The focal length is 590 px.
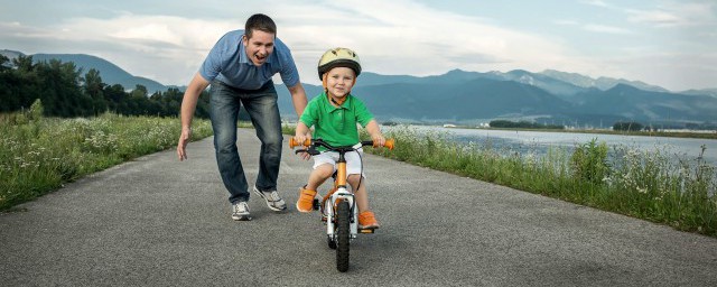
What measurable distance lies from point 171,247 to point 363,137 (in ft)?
55.5

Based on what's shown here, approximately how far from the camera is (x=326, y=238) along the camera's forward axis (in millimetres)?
5246

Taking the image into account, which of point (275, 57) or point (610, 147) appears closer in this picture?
point (275, 57)

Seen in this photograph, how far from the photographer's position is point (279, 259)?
4434 mm

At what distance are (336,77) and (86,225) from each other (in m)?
3.00

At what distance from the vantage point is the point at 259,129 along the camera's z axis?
6.35 metres

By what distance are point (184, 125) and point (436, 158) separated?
798 centimetres

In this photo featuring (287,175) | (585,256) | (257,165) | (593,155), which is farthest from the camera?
(257,165)

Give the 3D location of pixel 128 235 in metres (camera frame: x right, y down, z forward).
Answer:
(-2.03, 0.81, 5.21)

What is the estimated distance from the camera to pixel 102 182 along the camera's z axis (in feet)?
30.1

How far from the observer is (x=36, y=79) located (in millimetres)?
72625

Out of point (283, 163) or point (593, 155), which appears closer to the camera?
point (593, 155)

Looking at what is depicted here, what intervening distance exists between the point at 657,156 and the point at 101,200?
6996 millimetres

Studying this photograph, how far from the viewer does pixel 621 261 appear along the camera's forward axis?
451cm

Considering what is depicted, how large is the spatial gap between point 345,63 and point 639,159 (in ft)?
16.9

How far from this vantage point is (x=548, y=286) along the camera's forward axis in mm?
3814

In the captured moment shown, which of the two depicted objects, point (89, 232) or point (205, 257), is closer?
point (205, 257)

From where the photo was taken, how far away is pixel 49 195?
24.7 feet

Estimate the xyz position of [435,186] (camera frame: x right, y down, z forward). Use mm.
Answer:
(1212, 681, 9352)

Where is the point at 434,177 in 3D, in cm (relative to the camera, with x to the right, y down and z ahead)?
(137, 62, 1075)

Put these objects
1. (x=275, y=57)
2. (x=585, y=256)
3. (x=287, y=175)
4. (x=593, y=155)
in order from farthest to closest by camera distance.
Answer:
(x=287, y=175), (x=593, y=155), (x=275, y=57), (x=585, y=256)

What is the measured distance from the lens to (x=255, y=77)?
578 cm

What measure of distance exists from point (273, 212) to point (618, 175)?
449cm
